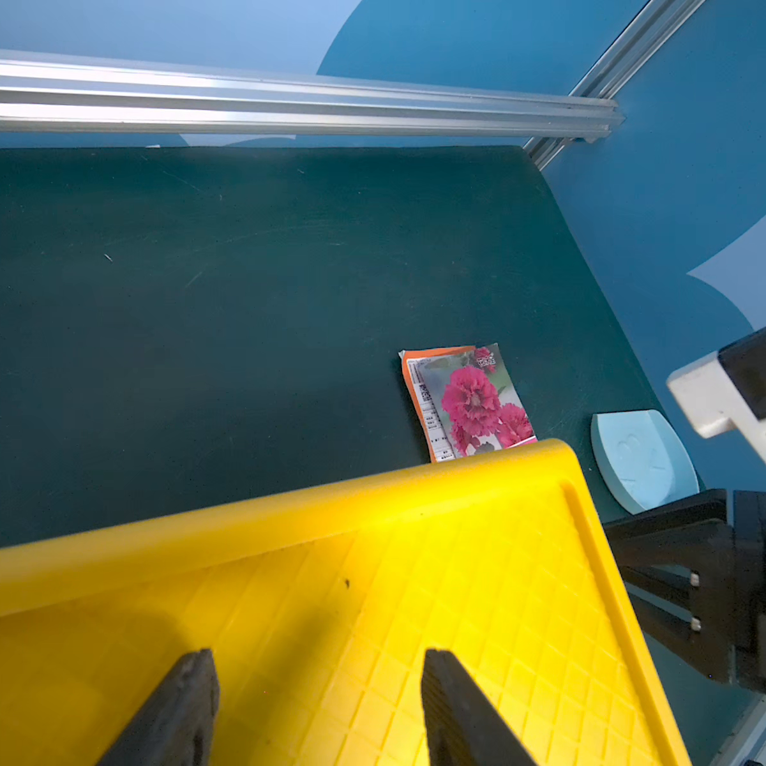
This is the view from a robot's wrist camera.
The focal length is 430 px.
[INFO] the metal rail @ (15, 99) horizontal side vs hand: left
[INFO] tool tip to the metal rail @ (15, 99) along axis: 28.5 centimeters
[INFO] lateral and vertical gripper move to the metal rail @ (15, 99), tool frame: 20.8 centimeters left, 12.8 centimeters up
